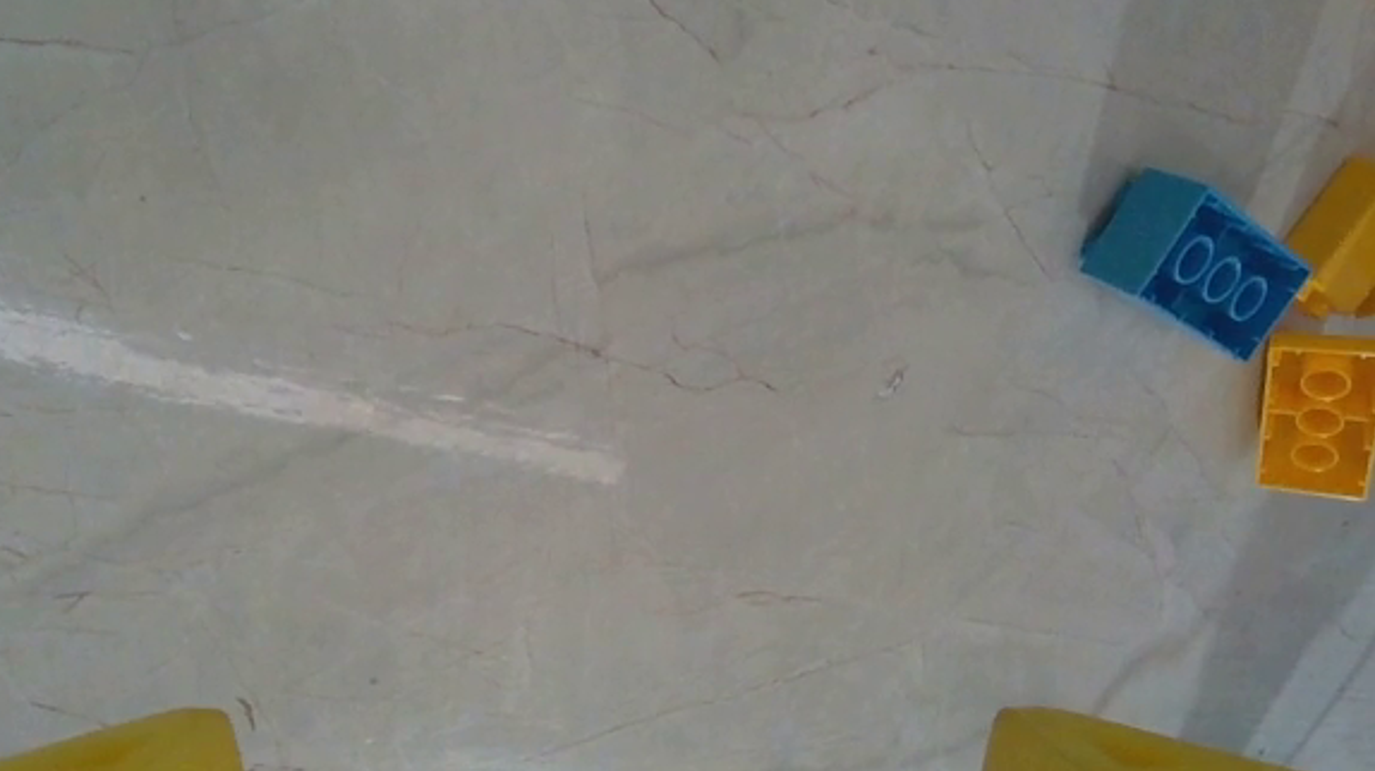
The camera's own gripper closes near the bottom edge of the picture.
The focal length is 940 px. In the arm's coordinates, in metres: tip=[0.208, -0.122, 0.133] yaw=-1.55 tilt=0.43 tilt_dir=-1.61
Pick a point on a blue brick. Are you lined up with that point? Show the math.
Blue brick: pixel (1174, 247)
Going straight down, the gripper lands at: (362, 330)
Gap right in the image ≈ 0.203 m
Gap up in the image ≈ -0.003 m
Image right, in the arm's axes = (cos(yaw), sin(yaw)) = (cos(-1.55), sin(-1.55)) = (0.021, -1.000)
Image up, in the arm's axes = (-sin(yaw), cos(yaw)) = (1.000, 0.021)
Move = gap right × image right + gap up × image up = 0.203 × (0.021, -1.000) + (-0.003) × (1.000, 0.021) = (0.001, -0.203) m
Goal = tip + move = (0.208, -0.122) + (0.001, -0.203) = (0.209, -0.325) m
Distance to move = √(0.001² + (-0.203)²) = 0.203 m
Lined up (within 0.02 m)? 0.203 ≥ 0.02, so no
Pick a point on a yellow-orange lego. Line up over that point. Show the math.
Yellow-orange lego: pixel (1323, 386)
Going straight down, the gripper lands at: (362, 330)
Gap right in the image ≈ 0.294 m
Gap up in the image ≈ -0.062 m
Image right, in the arm's axes = (cos(yaw), sin(yaw)) = (cos(-1.55), sin(-1.55)) = (0.021, -1.000)
Image up, in the arm's axes = (-sin(yaw), cos(yaw)) = (1.000, 0.021)
Move = gap right × image right + gap up × image up = 0.294 × (0.021, -1.000) + (-0.062) × (1.000, 0.021) = (-0.056, -0.295) m
Goal = tip + move = (0.208, -0.122) + (-0.056, -0.295) = (0.152, -0.417) m
Distance to move = √((-0.056)² + (-0.295)²) = 0.300 m
Lined up before the move (within 0.02 m)? 0.300 ≥ 0.02, so no
